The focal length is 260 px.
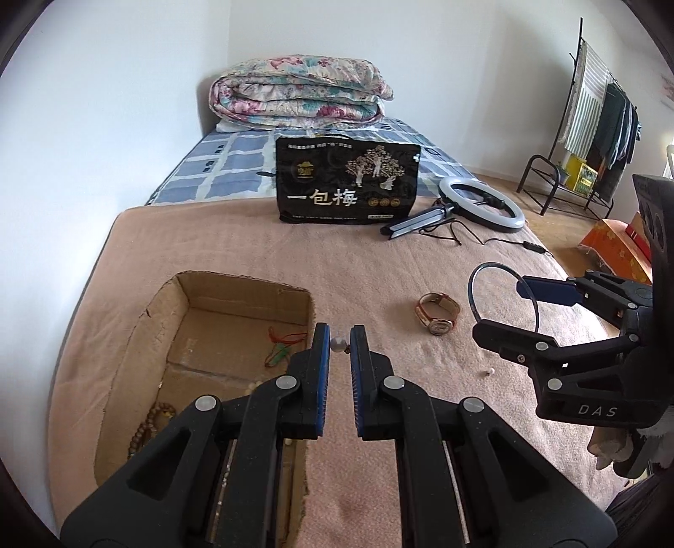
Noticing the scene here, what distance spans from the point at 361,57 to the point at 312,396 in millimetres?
1620

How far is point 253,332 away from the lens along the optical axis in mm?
277

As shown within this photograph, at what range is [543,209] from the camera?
1.437m

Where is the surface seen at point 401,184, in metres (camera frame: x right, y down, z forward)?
(0.107, -0.136, 0.417)

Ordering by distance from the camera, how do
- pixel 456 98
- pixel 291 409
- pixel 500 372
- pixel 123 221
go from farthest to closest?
1. pixel 456 98
2. pixel 123 221
3. pixel 500 372
4. pixel 291 409

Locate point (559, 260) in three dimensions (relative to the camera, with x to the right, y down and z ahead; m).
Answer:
(1.261, -0.028, 1.083)

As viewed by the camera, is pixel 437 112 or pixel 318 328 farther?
pixel 437 112

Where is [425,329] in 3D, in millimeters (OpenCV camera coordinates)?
(112, 81, 315)

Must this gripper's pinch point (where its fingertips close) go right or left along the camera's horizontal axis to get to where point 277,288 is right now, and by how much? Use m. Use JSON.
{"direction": "left", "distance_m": 0.062}

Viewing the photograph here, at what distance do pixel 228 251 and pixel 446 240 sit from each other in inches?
15.13

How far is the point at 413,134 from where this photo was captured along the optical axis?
114.1 centimetres

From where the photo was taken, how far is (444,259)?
419 mm

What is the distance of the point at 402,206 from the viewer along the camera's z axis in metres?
0.442

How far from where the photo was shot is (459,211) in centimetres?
53.9

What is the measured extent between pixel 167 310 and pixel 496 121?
2176mm

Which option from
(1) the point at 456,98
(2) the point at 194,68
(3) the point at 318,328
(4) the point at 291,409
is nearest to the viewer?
(4) the point at 291,409

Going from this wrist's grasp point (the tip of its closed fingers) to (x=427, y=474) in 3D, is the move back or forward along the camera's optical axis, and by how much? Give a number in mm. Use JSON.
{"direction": "back", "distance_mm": 88}

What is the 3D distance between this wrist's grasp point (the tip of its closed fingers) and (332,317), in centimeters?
18.7

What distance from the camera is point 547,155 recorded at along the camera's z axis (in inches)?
66.18

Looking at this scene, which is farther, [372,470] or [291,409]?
[372,470]

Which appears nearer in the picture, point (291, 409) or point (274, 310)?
point (291, 409)

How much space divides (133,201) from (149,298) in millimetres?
321

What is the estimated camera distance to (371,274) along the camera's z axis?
1.228 feet

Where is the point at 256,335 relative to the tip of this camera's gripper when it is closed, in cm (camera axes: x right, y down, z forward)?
(-9.0, 4.4, 14.3)

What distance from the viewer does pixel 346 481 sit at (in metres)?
0.177

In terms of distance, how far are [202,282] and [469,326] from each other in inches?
13.52

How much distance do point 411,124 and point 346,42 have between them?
67.8 cm
